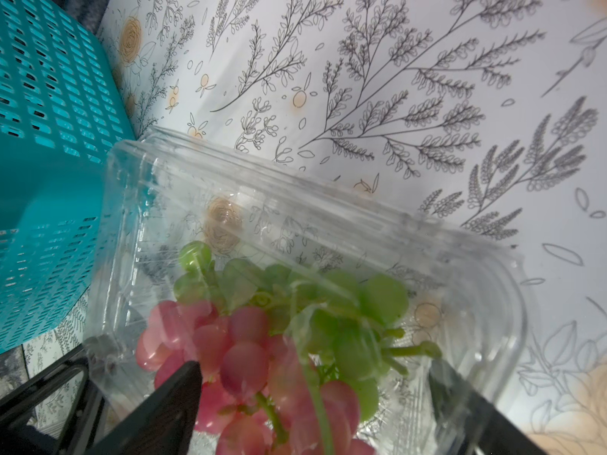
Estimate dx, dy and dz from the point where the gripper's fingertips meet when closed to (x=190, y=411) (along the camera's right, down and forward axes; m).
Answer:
(-0.044, 0.010, -0.003)

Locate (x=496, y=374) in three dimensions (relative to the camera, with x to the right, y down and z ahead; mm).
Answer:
(80, 57, 103)

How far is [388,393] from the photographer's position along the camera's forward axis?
11.9 centimetres

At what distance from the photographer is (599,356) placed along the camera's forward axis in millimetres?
88

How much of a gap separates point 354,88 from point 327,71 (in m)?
0.020

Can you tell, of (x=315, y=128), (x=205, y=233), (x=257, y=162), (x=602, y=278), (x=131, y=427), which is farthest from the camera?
(x=205, y=233)

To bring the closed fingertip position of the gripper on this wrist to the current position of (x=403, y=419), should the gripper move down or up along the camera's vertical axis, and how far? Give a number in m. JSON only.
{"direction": "down", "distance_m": 0.033}

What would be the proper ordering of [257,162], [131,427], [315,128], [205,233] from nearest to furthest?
[131,427] < [315,128] < [257,162] < [205,233]

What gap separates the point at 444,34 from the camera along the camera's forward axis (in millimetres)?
112

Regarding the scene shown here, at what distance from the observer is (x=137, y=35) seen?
0.239 metres

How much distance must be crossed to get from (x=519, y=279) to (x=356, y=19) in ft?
0.454

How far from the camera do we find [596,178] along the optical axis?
88 millimetres

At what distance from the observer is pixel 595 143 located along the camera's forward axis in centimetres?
8.8

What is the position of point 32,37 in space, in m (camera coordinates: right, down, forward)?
(-0.193, -0.126, 0.189)

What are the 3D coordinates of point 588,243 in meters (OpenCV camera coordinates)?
(0.103, 0.006, 0.089)

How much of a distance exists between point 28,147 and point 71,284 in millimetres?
167

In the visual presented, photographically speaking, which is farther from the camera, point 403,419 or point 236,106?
point 236,106

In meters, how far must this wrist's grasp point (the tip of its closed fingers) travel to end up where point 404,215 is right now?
0.077

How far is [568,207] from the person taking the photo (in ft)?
0.300

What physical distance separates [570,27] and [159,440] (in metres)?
0.191

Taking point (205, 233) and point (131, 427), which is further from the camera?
point (205, 233)

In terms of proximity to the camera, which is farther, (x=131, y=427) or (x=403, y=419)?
(x=403, y=419)

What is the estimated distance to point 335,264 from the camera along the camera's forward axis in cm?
13.7

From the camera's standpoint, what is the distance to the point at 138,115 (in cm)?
24.0

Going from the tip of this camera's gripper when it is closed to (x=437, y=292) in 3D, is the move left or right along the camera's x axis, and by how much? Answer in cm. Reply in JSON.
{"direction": "right", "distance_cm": 5.7}

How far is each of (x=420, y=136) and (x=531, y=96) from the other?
41 mm

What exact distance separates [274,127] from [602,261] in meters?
0.161
